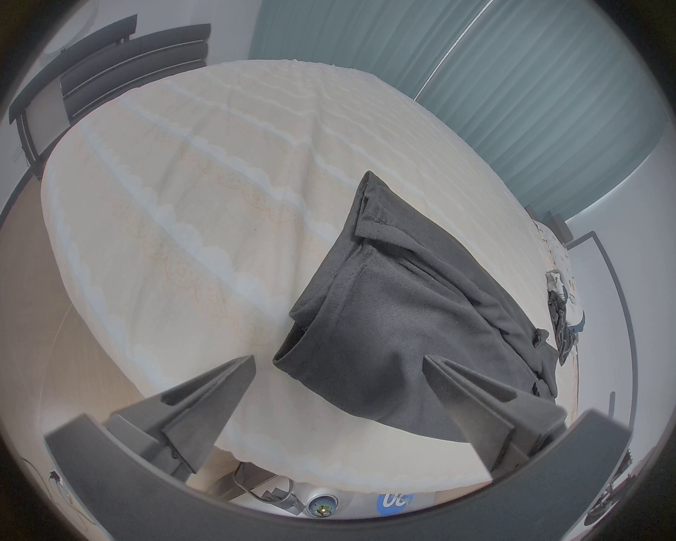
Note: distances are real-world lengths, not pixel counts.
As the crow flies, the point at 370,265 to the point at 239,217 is 4 inches.
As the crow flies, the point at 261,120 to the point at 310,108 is 4 inches.
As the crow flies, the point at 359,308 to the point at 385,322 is 1 inch.
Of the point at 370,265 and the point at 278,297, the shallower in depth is the point at 278,297.
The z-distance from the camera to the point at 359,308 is 5 inches.
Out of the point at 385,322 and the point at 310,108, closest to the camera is the point at 385,322.
